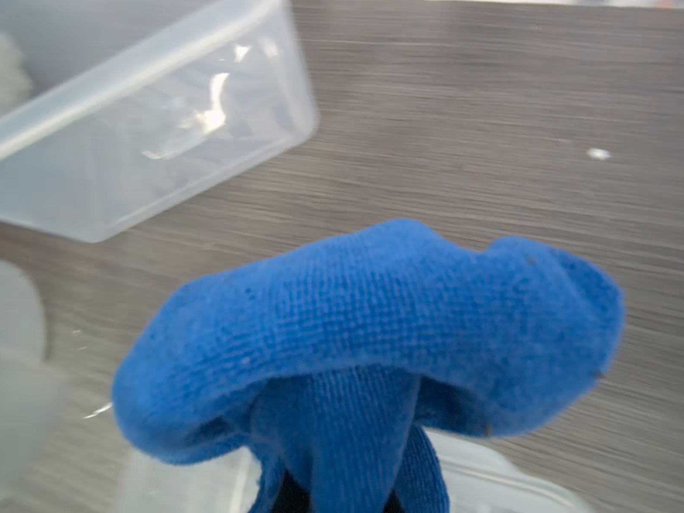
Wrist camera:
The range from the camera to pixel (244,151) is 20 centimetres.
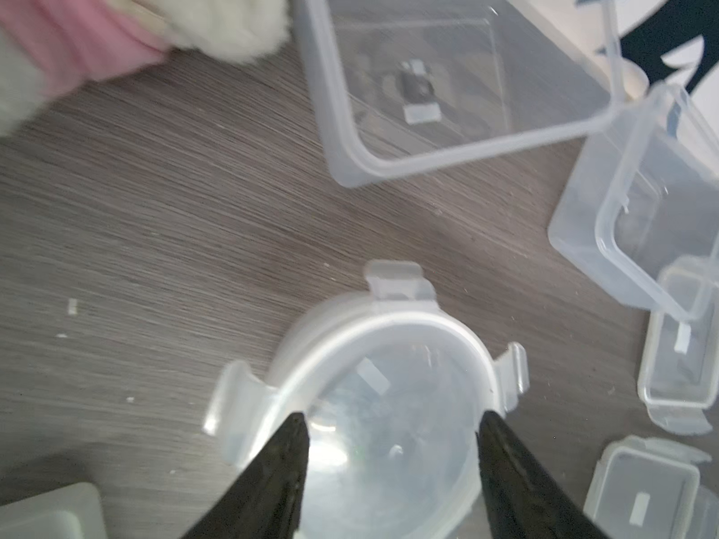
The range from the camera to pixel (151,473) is 23 centimetres.
